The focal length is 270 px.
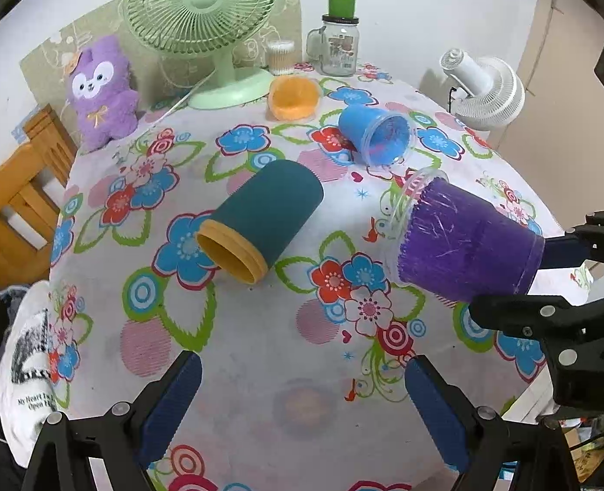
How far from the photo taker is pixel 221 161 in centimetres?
32.2

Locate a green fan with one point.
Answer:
(208,30)

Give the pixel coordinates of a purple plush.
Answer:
[102, 92]

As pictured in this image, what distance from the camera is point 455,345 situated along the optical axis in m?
0.192

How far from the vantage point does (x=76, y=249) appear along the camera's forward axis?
258 mm

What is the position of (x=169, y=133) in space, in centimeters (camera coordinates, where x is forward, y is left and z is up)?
(38.0, 21.9, 19.5)

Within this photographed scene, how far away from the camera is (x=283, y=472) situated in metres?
0.142

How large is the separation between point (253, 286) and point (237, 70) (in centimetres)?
48.4

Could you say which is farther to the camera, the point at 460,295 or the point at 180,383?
the point at 460,295

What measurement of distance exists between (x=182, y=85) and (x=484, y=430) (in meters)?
0.671

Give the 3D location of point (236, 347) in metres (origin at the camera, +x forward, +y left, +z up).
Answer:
(0.198, 0.053, -0.080)

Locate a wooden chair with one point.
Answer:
[4,203]

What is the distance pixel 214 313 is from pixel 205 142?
0.853 feet

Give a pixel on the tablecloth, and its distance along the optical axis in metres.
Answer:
[256,346], 0.198 metres

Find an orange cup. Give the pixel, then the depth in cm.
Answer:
(292, 97), 35.6 cm

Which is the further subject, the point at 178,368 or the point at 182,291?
the point at 182,291

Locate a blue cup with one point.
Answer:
[377, 134]

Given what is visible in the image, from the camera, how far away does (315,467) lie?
144 millimetres

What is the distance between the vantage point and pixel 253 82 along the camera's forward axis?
0.430 metres

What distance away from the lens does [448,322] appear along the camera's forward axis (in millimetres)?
204

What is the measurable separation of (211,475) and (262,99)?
520 millimetres

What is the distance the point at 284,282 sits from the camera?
229mm
